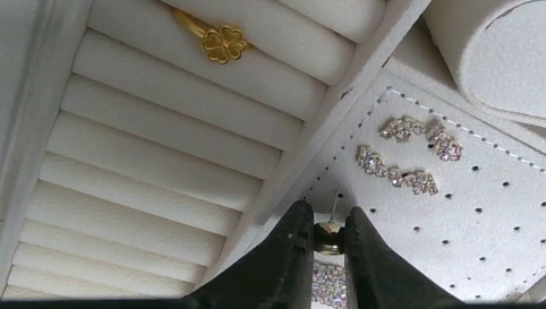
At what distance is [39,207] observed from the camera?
0.154 meters

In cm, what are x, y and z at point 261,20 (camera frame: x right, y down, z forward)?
(-0.2, -3.1, 11.7)

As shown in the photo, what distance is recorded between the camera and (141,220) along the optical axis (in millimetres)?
158

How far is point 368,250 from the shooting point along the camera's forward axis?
0.328 ft

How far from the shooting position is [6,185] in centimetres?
13.6

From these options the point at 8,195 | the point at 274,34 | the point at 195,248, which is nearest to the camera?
the point at 274,34

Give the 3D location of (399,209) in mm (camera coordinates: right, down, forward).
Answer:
(39, 17, 145)

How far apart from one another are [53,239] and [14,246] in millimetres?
12

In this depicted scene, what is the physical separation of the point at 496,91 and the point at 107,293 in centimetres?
14.9

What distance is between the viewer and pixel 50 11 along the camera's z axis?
0.105 m

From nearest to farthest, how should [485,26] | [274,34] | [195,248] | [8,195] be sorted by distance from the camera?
[485,26] < [274,34] < [8,195] < [195,248]

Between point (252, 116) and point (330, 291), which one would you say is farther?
point (330, 291)

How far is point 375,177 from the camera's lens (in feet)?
0.453

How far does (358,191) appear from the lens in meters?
0.142

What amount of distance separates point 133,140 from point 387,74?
7.2 cm

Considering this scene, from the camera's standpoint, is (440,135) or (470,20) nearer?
(470,20)

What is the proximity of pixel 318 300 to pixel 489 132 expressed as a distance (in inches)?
3.30

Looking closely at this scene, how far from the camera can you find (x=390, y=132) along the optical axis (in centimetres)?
12.6

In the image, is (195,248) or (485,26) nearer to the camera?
(485,26)

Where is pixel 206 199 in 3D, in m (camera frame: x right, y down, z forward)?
(-0.019, 0.014, 0.153)

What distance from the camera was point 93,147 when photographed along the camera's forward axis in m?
0.140

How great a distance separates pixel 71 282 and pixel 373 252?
12.4 cm

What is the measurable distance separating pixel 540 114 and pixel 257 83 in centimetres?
7.1
